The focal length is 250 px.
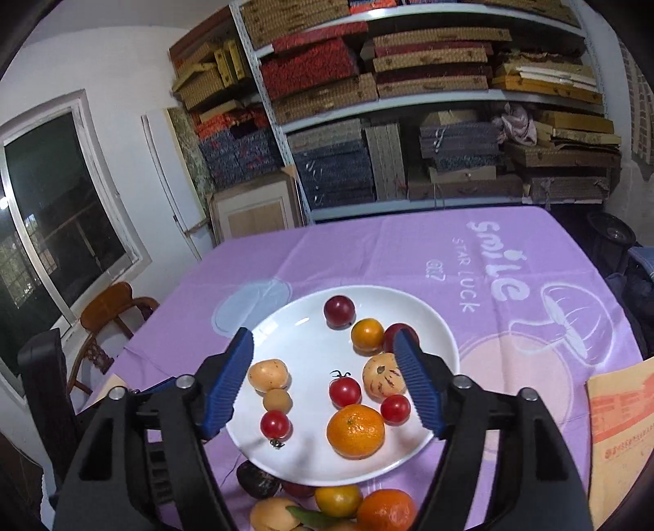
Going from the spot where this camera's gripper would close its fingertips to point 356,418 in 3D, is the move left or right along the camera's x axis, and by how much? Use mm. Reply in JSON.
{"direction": "right", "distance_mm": 25}

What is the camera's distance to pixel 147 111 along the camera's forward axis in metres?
1.028

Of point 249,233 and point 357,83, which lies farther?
point 249,233

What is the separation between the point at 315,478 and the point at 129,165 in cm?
156.8

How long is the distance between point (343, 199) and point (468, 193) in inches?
26.08

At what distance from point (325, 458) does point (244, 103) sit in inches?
77.38

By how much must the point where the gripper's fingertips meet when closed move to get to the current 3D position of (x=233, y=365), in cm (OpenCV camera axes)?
(-3.7, 0.2, -4.0)

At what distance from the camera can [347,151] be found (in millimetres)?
1167

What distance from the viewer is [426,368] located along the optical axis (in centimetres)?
8.1

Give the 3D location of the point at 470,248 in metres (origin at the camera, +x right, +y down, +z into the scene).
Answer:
(0.263, -0.036, 0.393)

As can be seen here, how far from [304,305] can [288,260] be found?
211mm

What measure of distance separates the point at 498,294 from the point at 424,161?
40.83 inches

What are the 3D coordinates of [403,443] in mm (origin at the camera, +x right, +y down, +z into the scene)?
(67, 145, 163)

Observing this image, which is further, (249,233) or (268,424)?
(249,233)

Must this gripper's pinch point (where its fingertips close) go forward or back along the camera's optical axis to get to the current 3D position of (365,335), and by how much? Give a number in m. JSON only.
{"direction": "forward", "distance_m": 0.133}

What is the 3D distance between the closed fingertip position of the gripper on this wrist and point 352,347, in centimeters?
17.7

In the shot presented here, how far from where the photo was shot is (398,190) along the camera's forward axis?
1.217 m

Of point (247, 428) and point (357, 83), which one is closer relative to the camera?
point (247, 428)

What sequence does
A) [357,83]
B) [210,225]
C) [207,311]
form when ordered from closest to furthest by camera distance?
[207,311] → [357,83] → [210,225]

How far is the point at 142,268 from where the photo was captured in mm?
1146

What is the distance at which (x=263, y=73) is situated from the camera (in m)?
0.908

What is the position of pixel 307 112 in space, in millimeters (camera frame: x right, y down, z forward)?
(-79, -766, 1061)

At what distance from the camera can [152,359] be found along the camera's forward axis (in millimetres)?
381

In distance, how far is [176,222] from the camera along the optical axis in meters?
1.341

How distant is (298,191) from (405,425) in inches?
48.77

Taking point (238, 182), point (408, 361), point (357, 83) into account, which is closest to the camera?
point (408, 361)

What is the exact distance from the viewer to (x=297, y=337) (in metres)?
0.330
